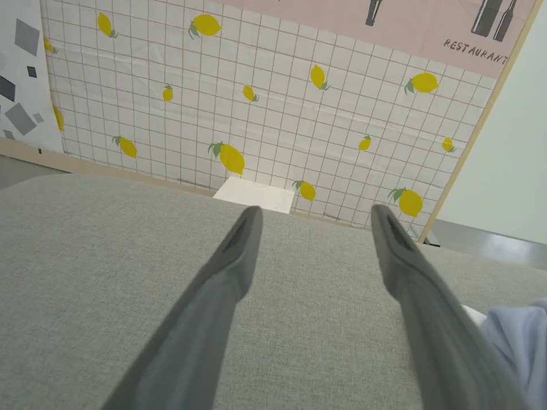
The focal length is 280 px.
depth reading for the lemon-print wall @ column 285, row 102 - 0.772 m.
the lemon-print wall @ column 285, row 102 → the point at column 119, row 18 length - 0.484 m.
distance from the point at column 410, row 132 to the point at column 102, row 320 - 0.795 m.
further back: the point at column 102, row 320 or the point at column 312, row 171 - The point at column 312, row 171.
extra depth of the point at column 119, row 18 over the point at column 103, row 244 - 0.452 m.
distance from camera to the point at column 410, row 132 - 0.745 m.
